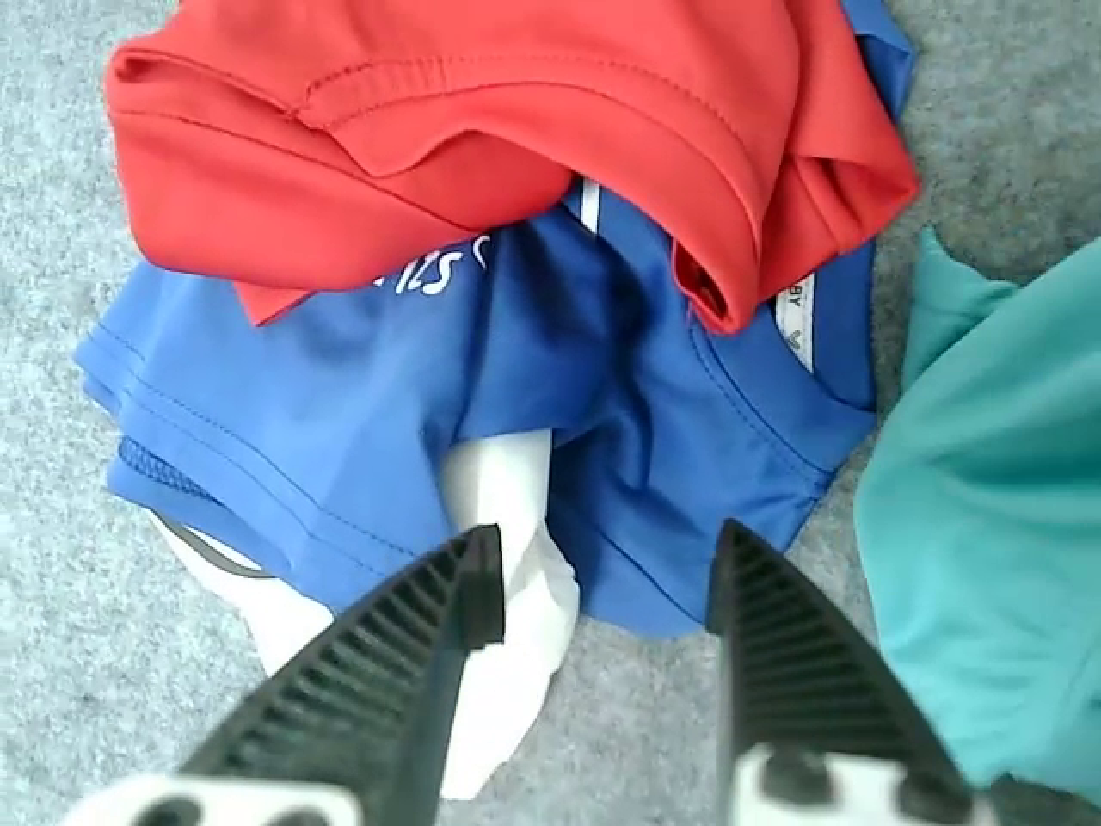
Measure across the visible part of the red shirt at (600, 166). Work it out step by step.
Real span ≈ 19.9 cm
Endpoints: (117, 166), (912, 166)
Apparent span = 912 - 117 = 795 px
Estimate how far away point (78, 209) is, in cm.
30.8
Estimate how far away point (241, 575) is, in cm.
23.6
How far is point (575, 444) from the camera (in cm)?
23.4
